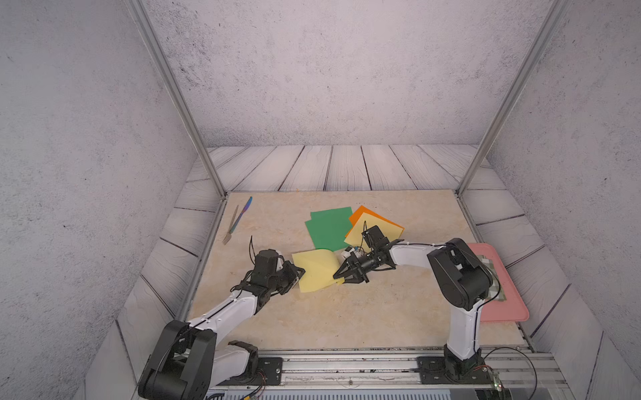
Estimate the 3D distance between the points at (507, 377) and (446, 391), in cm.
19.3
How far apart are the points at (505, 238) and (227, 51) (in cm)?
120.0
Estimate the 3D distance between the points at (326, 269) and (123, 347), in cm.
60.0
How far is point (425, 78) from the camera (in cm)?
87.7
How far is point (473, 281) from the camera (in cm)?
53.1
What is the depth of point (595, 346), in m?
0.641
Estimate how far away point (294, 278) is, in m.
0.779
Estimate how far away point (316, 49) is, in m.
0.811
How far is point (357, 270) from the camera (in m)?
0.811
